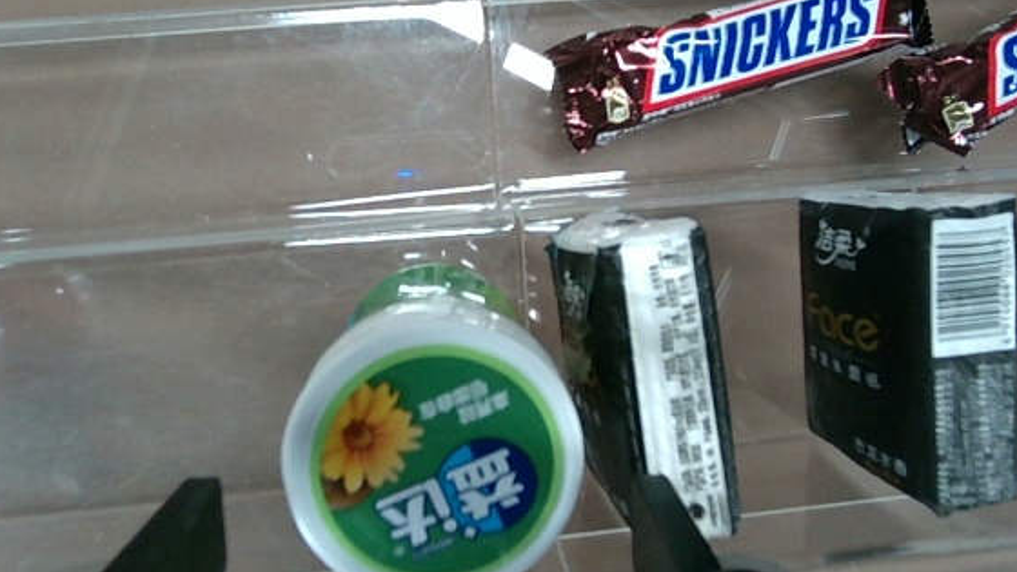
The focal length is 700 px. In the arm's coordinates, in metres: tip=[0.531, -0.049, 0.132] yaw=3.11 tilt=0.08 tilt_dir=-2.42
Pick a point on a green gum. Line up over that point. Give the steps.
Green gum: at (434, 456)
Going straight down, the gripper lands at: (434, 482)
Offset right in the image ~ 0.001 m
Offset up in the image ~ 0.017 m
Image right, in the arm's axes = (cos(yaw), sin(yaw)) = (cos(3.11), sin(3.11)) = (-1.000, 0.032)
Image up, in the arm's axes = (-sin(yaw), cos(yaw)) = (-0.032, -1.000)
Move = offset right * image right + offset up * image up = 0.001 * (-1.000, 0.032) + 0.017 * (-0.032, -1.000) = (-0.002, -0.017) m
Goal = tip + move = (0.531, -0.049) + (-0.002, -0.017) = (0.529, -0.066) m
Length of the move = sqrt((-0.002)**2 + (-0.017)**2) = 0.017 m
Already lined up (within 0.02 m)? 0.017 < 0.02, so yes
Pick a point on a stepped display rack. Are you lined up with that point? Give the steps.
Stepped display rack: at (253, 131)
Going straight down, the gripper lands at: (434, 482)
Offset right in the image ~ -0.071 m
Offset up in the image ~ 0.091 m
Image right, in the arm's axes = (cos(yaw), sin(yaw)) = (cos(3.11), sin(3.11)) = (-1.000, 0.032)
Image up, in the arm's axes = (-sin(yaw), cos(yaw)) = (-0.032, -1.000)
Move = offset right * image right + offset up * image up = -0.071 * (-1.000, 0.032) + 0.091 * (-0.032, -1.000) = (0.068, -0.093) m
Goal = tip + move = (0.531, -0.049) + (0.068, -0.093) = (0.599, -0.142) m
Length of the move = sqrt(0.068**2 + (-0.093)**2) = 0.115 m
Lined up (within 0.02 m)? 0.115 >= 0.02, so no
